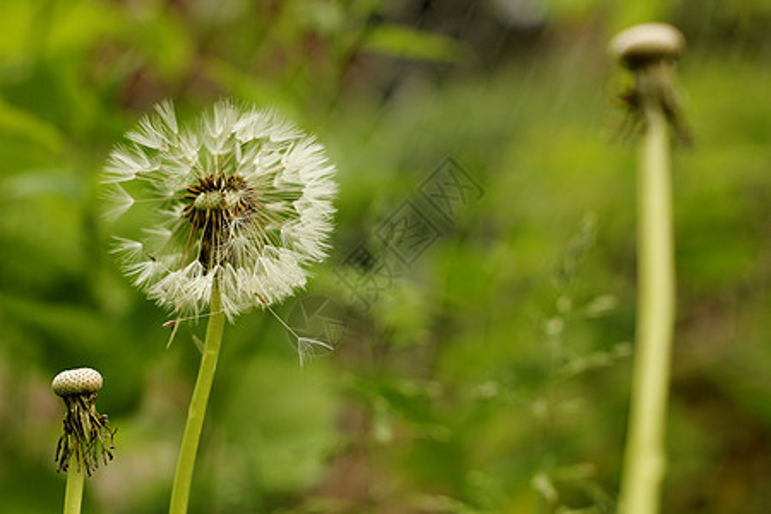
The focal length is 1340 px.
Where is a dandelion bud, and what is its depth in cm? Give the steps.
Position in the image: (83, 422)
Edge pixels: (77, 369), (88, 473)
Size in the image = √((88 − 77)² + (473 − 369)²) = 105 px
Physical size ≈ 2.0 cm
Distance from the camera = focal length × physical size / size in the image = 1340 × 2.0 / 105 = 25.5 cm
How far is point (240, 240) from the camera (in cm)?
25.0
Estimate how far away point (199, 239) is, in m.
0.249
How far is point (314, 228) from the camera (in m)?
0.274
